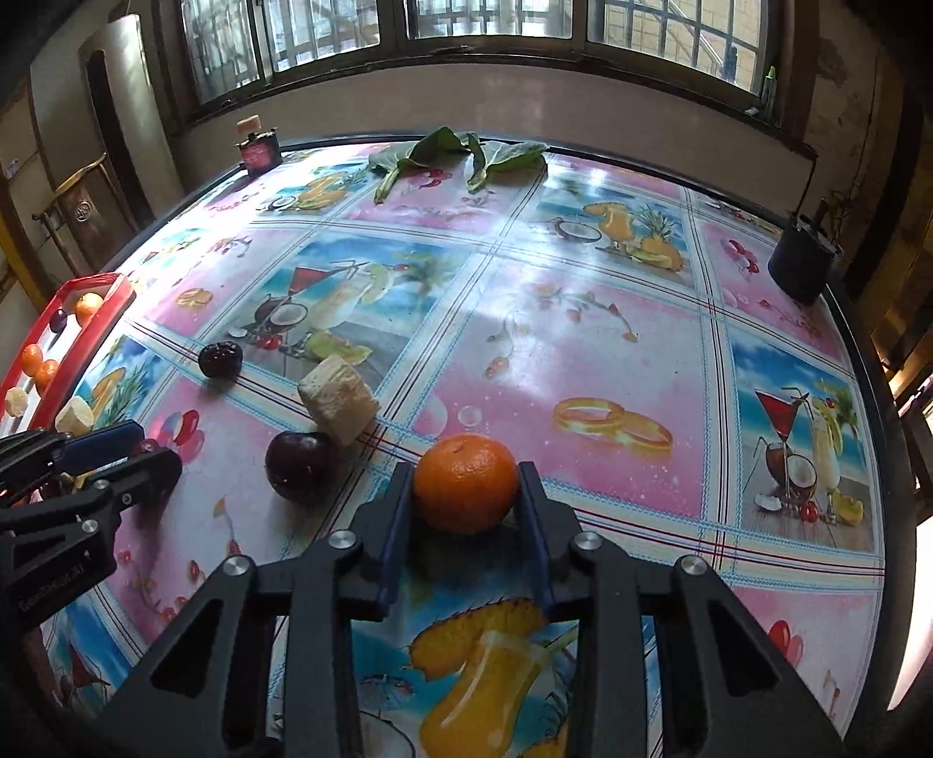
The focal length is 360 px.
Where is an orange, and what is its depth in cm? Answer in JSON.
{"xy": [467, 477], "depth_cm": 10.3}
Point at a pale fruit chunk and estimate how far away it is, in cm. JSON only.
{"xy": [335, 393], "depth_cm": 11.9}
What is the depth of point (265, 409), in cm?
15.0
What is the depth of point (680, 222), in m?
0.246
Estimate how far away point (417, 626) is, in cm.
9.9
